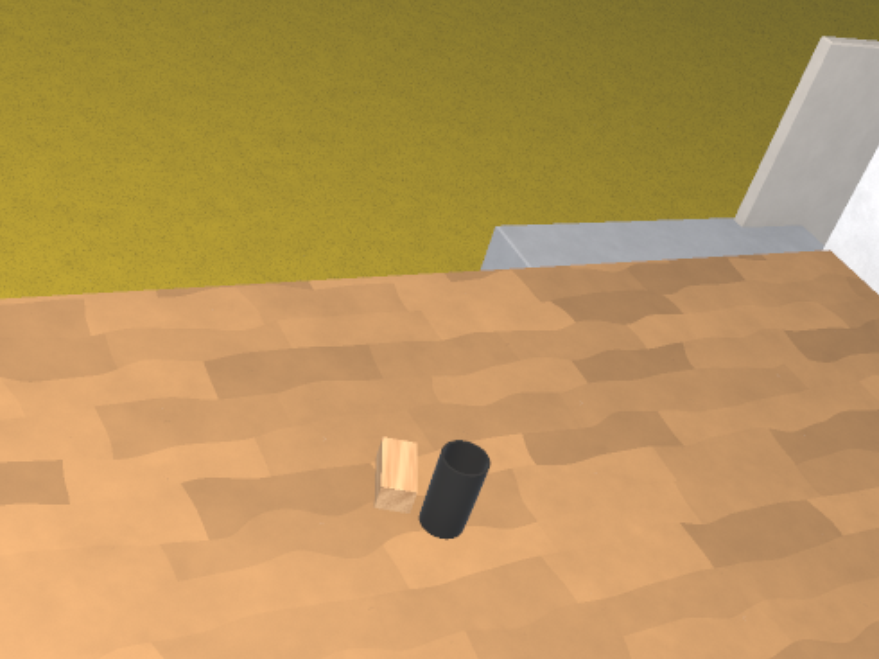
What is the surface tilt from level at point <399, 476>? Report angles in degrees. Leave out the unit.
0
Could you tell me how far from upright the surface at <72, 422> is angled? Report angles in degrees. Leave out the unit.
90
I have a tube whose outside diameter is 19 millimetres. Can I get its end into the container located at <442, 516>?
Yep.
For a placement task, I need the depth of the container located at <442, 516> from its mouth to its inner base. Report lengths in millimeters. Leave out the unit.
76
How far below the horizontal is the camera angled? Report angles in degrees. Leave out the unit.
35
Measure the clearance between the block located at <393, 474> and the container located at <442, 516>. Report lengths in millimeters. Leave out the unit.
8
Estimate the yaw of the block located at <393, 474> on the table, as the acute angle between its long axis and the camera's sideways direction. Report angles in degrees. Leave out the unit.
89
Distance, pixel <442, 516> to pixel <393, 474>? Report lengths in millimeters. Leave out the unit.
60
